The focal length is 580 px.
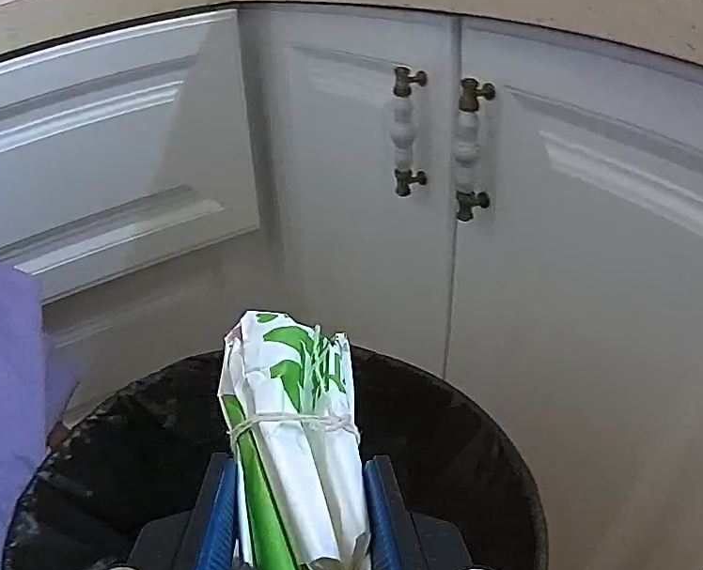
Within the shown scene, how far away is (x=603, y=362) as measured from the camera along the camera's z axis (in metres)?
0.41

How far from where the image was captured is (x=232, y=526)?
103mm

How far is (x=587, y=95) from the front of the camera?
34.5 cm

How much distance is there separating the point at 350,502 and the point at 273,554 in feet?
0.06

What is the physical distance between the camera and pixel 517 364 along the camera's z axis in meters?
0.50

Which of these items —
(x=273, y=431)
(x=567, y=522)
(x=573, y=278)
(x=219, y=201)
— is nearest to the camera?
(x=273, y=431)

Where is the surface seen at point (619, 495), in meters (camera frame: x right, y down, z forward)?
(0.228, 0.170, 0.424)

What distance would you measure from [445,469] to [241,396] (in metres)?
0.21

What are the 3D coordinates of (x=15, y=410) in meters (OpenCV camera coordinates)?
(-0.195, 0.071, 0.292)

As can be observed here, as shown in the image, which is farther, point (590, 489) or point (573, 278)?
point (590, 489)

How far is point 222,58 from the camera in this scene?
668 mm

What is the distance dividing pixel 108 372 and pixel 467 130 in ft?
2.15

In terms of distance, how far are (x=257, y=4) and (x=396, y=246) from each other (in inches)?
13.86

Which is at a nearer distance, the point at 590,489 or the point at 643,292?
the point at 643,292

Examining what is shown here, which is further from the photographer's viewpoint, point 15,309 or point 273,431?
point 15,309

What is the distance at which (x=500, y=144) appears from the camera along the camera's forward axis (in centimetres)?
43.2

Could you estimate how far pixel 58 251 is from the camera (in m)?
0.65

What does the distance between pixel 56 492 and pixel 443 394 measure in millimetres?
227

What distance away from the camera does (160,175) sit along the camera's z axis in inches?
27.13

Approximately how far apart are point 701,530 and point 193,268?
2.363ft

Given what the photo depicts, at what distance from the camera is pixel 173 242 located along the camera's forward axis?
29.26 inches

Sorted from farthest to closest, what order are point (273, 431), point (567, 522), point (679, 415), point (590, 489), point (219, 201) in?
point (219, 201) > point (567, 522) > point (590, 489) > point (679, 415) > point (273, 431)

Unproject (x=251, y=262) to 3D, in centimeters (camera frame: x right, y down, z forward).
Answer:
(-15.2, -3.5, 87.3)
